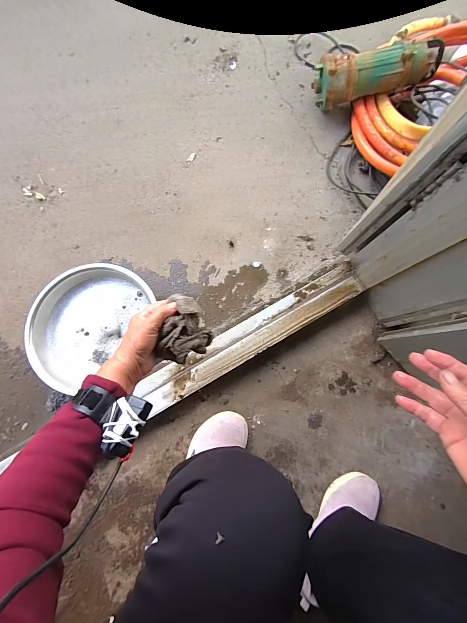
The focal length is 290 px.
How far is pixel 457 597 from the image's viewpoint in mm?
294

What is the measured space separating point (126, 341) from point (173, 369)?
8.79 inches

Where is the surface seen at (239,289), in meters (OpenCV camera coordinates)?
(0.015, -0.060, 0.789)

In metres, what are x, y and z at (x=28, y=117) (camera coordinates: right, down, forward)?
(-0.646, -0.613, 0.916)

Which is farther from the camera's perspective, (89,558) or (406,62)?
(406,62)

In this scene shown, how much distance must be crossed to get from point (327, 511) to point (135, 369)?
1.587ft

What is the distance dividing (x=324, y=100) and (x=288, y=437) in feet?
3.161

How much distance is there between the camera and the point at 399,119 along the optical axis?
869mm

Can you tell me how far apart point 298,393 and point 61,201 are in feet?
2.769

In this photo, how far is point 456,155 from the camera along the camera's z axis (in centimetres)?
34.6

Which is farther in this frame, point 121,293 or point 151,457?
point 121,293

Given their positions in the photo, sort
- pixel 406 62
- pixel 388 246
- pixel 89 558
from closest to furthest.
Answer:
pixel 388 246
pixel 89 558
pixel 406 62

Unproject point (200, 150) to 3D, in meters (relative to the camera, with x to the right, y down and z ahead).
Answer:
(-0.100, -0.496, 0.895)

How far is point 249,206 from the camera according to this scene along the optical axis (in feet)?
2.801

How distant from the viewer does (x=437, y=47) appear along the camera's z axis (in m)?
0.842

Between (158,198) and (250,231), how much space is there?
28.7 cm

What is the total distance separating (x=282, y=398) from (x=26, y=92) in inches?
48.25

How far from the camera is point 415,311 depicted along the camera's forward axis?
0.565 metres

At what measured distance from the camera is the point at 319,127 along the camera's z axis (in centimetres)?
94.2

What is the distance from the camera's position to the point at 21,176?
2.843 ft

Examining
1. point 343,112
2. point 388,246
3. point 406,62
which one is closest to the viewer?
point 388,246

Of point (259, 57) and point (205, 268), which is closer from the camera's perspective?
point (205, 268)

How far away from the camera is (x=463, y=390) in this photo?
270 millimetres
